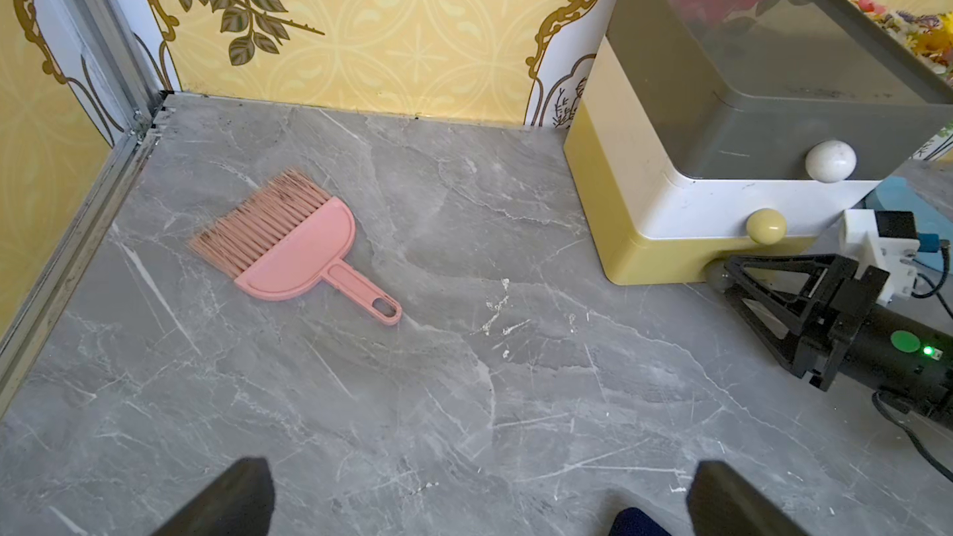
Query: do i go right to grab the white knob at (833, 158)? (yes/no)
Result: yes
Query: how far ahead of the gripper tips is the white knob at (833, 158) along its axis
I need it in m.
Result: Around 0.234 m forward.
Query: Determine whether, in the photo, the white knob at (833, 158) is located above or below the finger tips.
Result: In the photo, the white knob at (833, 158) is above the finger tips.
